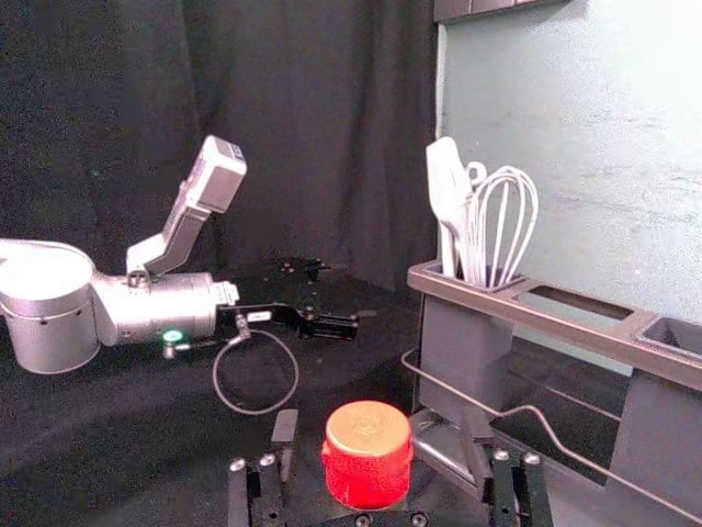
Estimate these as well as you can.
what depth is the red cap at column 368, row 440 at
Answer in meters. 0.138 meters
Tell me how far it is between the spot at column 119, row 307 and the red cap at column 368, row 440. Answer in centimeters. 26.9 centimeters
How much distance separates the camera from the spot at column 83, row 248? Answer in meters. 0.704 meters
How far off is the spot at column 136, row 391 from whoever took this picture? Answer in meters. 0.449 meters
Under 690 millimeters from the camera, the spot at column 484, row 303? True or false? true
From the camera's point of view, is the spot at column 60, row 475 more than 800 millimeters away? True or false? false
